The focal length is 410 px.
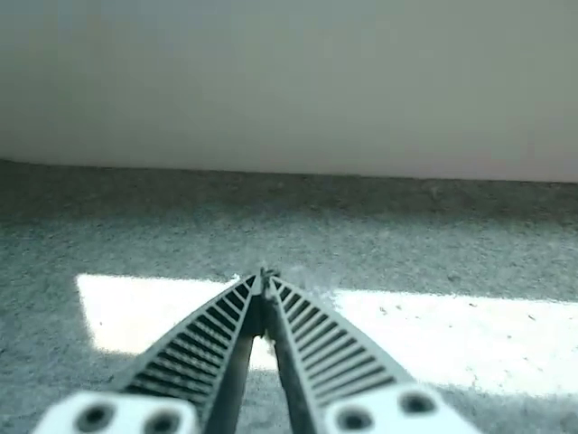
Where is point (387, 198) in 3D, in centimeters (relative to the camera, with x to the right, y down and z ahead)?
(11.0, -2.1, 45.3)

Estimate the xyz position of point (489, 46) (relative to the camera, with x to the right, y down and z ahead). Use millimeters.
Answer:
(196, -167, 399)

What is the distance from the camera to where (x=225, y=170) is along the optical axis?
1.670 ft

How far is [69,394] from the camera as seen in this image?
263 millimetres

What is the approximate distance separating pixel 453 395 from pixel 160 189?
1.190 ft

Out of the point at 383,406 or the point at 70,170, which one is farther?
the point at 70,170

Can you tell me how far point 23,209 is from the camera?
44.2cm

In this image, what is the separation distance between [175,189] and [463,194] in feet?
1.07

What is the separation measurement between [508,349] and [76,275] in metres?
0.35

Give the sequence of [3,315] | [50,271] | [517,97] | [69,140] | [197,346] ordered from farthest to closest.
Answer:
[69,140], [517,97], [50,271], [3,315], [197,346]

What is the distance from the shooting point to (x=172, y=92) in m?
0.46

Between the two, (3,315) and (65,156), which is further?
(65,156)

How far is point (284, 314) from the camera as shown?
107mm

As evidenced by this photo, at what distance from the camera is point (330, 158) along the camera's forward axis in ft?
1.60

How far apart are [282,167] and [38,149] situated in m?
0.31

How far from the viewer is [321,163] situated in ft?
1.62

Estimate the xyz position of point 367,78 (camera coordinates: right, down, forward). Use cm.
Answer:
(8.2, -14.6, 42.9)

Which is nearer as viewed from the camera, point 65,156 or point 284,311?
point 284,311

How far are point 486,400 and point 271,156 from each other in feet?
1.10

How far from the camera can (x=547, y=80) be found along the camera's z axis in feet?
1.35

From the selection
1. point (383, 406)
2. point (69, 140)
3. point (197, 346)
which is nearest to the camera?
point (383, 406)

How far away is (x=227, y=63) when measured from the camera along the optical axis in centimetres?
43.4

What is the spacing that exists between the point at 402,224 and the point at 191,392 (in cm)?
35.7
